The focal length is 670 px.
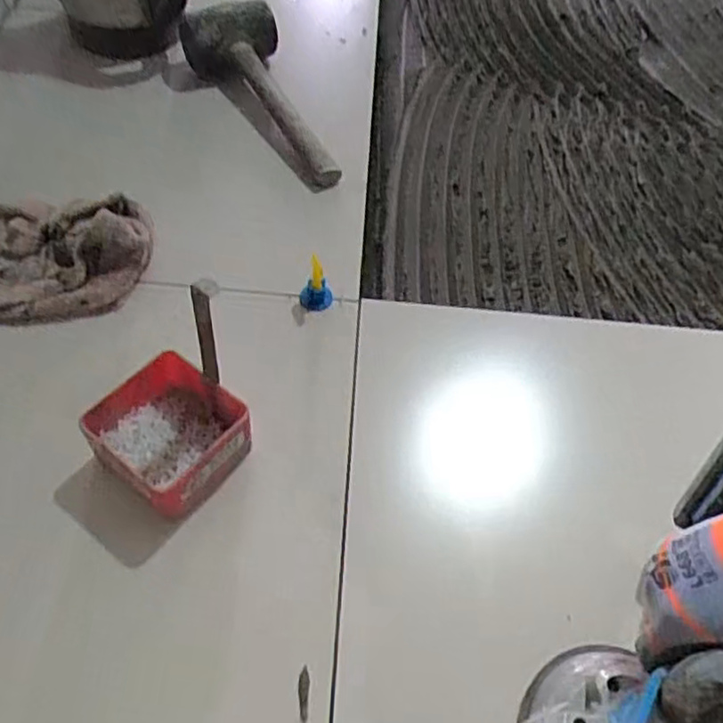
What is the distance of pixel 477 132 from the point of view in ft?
2.834

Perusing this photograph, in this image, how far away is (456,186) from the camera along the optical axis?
807 millimetres

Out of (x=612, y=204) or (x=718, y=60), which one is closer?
(x=612, y=204)

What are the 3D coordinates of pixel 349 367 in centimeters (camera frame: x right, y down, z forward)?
(-1.2, 0.6, 65.5)

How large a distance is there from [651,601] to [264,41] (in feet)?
2.493

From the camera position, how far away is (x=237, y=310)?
24.96 inches

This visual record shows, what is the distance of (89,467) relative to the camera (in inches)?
21.24

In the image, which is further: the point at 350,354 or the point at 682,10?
the point at 682,10

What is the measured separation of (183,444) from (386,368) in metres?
0.246

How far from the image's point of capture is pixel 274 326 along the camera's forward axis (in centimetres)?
64.4

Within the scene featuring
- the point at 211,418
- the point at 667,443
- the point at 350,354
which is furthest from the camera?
the point at 667,443

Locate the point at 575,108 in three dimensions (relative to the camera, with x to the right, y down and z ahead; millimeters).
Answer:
(295, -349, 920)

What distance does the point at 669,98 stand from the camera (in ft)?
3.157

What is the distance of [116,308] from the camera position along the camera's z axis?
636 millimetres

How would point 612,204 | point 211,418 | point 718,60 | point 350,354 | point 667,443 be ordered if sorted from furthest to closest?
1. point 718,60
2. point 612,204
3. point 667,443
4. point 350,354
5. point 211,418

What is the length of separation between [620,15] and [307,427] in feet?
2.978

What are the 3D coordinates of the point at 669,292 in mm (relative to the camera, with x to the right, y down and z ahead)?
(335, -75, 728)

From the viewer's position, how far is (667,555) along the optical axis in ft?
1.365

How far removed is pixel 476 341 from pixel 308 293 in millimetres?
184

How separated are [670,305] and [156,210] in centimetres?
61.0

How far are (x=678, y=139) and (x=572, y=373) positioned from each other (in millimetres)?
411

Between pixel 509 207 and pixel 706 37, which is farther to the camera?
pixel 706 37

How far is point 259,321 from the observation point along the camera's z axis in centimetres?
63.9
